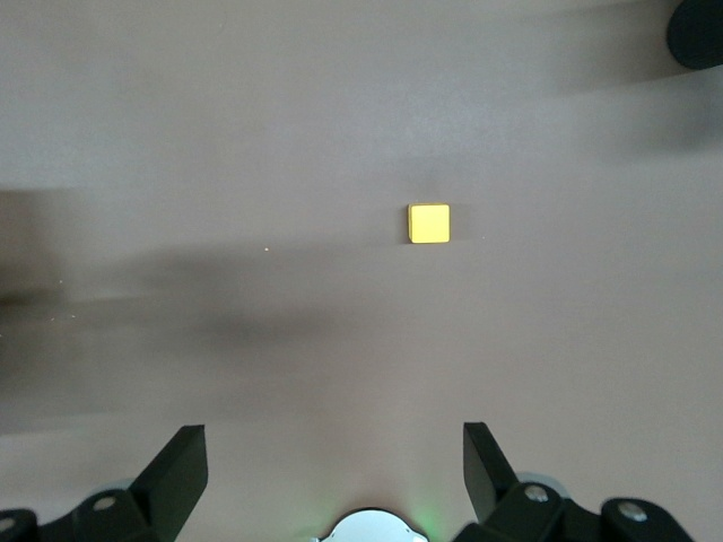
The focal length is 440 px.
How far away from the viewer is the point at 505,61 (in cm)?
57.3

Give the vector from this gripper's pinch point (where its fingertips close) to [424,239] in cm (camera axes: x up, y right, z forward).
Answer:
(10.3, 9.0, 41.8)

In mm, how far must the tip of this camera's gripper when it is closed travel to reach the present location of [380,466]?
602

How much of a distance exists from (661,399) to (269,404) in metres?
0.614

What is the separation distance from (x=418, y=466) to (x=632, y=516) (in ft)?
2.195

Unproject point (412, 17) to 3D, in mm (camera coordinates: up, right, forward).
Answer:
(331, 63, 562)

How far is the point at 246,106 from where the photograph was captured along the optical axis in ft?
1.927

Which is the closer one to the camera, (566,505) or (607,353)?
(566,505)

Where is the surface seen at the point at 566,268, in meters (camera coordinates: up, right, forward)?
(0.007, 0.294, 0.633)

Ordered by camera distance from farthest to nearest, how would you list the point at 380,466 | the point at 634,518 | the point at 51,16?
the point at 380,466, the point at 51,16, the point at 634,518

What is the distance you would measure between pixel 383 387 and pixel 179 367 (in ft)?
1.041

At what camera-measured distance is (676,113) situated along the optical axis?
0.585 metres

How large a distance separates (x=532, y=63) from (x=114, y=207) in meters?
0.608

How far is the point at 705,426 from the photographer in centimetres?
68.7

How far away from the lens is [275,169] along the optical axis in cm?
60.6

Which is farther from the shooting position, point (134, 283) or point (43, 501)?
point (43, 501)

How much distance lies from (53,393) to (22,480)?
6.87 inches

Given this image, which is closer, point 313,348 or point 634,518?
point 634,518

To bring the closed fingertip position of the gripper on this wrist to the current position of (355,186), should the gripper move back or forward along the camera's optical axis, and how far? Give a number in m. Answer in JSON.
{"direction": "forward", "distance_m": 0.447}

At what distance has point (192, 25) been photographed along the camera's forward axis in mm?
565

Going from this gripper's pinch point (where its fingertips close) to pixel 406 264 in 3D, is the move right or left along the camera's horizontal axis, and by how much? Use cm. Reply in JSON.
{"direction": "right", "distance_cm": 7.1}

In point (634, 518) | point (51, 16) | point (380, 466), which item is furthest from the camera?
point (380, 466)

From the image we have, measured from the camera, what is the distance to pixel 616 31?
564 millimetres

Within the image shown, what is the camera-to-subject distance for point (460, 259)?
0.632 meters

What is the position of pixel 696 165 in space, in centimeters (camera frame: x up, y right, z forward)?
(14.9, 46.0, 60.0)

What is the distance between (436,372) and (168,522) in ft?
1.895

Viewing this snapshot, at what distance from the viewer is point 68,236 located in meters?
0.628
